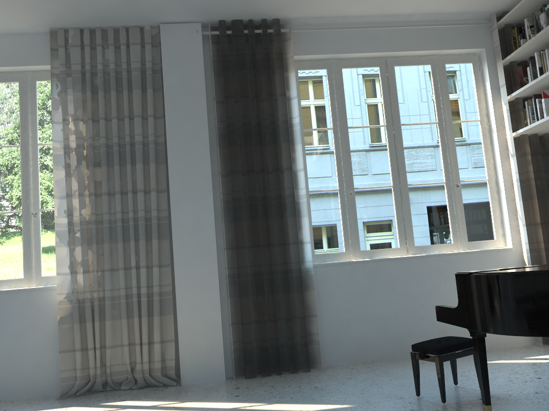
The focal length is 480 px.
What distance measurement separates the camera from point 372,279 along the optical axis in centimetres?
438

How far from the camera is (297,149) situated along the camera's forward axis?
443cm

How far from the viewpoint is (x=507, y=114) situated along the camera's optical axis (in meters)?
4.57

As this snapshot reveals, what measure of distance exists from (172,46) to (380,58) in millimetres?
2046

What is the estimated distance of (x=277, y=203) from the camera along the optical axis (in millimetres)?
4245

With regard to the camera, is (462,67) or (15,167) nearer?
(15,167)

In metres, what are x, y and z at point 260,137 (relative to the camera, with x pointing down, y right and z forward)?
(-0.67, -0.12, 4.30)

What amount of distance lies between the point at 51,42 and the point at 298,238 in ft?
9.41

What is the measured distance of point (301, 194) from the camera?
439cm

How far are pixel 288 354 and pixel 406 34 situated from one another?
3.27 m

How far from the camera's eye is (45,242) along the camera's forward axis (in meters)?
4.25

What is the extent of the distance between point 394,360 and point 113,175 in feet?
9.88

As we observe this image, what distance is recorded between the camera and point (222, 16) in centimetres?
433

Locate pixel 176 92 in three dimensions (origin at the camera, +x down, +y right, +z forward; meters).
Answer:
(-1.08, -0.88, 4.29)

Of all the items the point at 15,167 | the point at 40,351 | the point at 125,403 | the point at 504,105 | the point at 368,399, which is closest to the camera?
the point at 368,399

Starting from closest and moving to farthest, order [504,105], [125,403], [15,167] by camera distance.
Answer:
[125,403], [15,167], [504,105]

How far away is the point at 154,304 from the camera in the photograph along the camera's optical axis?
405 centimetres

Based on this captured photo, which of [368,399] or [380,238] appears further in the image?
[380,238]

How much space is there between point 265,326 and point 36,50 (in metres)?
3.25

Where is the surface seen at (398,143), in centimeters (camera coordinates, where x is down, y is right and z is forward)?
(-67, 121, 466)

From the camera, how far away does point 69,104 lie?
428 cm

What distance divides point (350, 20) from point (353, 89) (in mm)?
653

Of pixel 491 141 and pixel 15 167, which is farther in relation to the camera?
pixel 491 141
